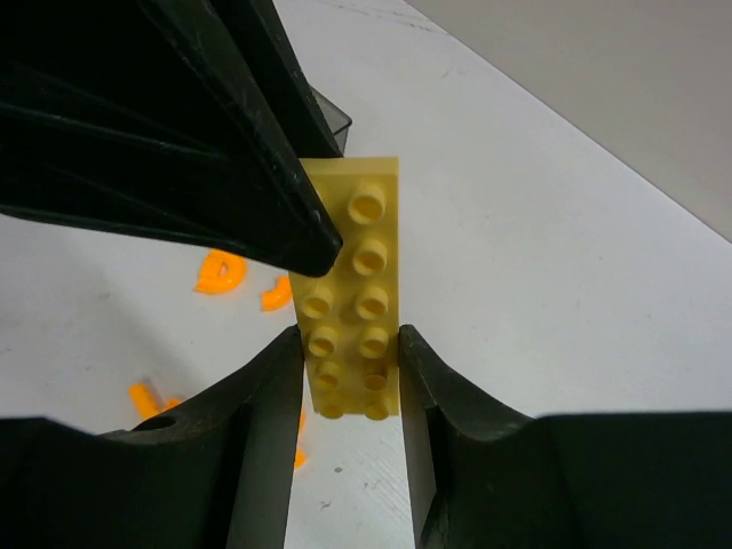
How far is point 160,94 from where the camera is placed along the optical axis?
0.083 meters

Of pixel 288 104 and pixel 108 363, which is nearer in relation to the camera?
pixel 288 104

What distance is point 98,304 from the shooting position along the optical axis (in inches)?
15.35

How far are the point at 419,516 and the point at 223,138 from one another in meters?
0.086

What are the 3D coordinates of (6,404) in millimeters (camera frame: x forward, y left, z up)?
(347, 281, -98)

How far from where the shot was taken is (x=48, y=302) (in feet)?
1.263

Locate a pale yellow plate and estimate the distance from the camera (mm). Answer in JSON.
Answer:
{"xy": [357, 252], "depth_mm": 119}

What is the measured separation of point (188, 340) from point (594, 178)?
47.9 centimetres

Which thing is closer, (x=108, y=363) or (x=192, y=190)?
(x=192, y=190)

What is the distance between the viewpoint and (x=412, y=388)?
0.100 metres

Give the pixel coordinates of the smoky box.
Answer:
(333, 116)

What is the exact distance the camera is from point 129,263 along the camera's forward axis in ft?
1.344

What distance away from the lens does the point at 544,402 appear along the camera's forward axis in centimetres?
40.7

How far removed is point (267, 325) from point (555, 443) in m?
0.385

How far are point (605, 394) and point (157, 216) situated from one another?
433mm

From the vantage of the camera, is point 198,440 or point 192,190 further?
point 192,190

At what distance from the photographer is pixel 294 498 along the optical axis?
347mm

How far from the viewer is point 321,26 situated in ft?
1.920

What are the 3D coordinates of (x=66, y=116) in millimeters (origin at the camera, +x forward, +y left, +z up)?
(83, 56, 30)
